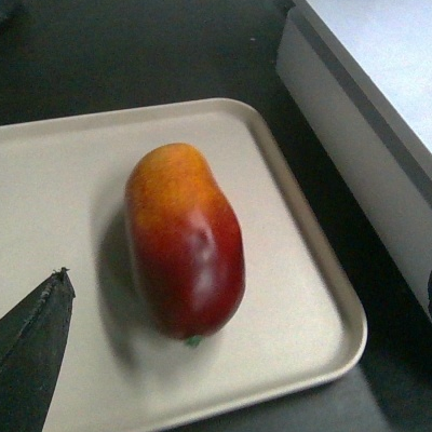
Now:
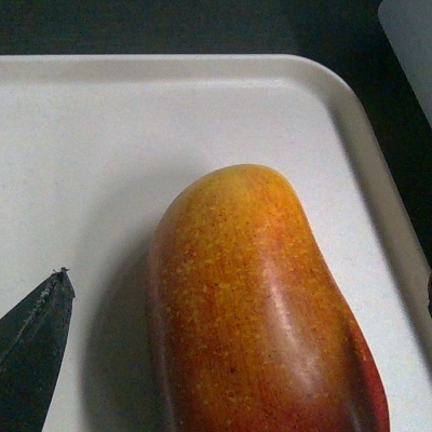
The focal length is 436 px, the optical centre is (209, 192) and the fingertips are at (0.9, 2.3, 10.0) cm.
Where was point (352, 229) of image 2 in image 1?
[261, 188]
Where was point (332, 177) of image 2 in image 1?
[248, 162]
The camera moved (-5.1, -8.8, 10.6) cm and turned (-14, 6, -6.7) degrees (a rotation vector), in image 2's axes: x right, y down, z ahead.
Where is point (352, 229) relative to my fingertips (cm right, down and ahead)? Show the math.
Same point in image 1: (261, 188)
Lens distortion: small
Corrected for the turn = (261, 188) rotated by (14, -6, 6.7) degrees = (222, 83)
Parallax in y = 83 - 229 = -146 px
Pixels from centre = 83 - 192 = -109 px
Depth = (focal length * move down - pixels from centre * move ahead) / parallax = (436 * (-8.8) - (-109) * 10.6) / (-146) = (-3836.8 - (-1155.4)) / (-146) = -2681.4 / (-146) = 18.4 cm
Right of the camera = (x - centre x) * depth / focal length = (352 - 209) * 18.4 / 436 = 6.0 cm
Down from the camera = (y - centre y) * depth / focal length = (229 - 192) * 18.4 / 436 = 1.6 cm
From the fingertips = (right, down, depth) - fingertips = (6.0, 1.6, 18.4) - (0.9, 2.3, 10.0) = (5.1, -0.7, 8.4) cm
Is that point where the fingertips would close? no
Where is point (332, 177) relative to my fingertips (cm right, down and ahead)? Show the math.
Same point in image 1: (248, 162)
Lens distortion: small
Corrected for the turn = (248, 162) rotated by (14, -6, 6.7) degrees = (213, 54)
Parallax in y = 54 - 177 = -123 px
Pixels from centre = 54 - 192 = -138 px
Depth = (focal length * move down - pixels from centre * move ahead) / parallax = (436 * (-8.8) - (-138) * 10.6) / (-123) = (-3836.8 - (-1462.8)) / (-123) = -2374 / (-123) = 19.3 cm
Right of the camera = (x - centre x) * depth / focal length = (332 - 209) * 19.3 / 436 = 5.4 cm
Down from the camera = (y - centre y) * depth / focal length = (177 - 192) * 19.3 / 436 = -0.7 cm
From the fingertips = (right, down, depth) - fingertips = (5.4, -0.7, 19.3) - (0.9, 2.3, 10.0) = (4.5, -3.0, 9.3) cm
Is that point where the fingertips would close? no
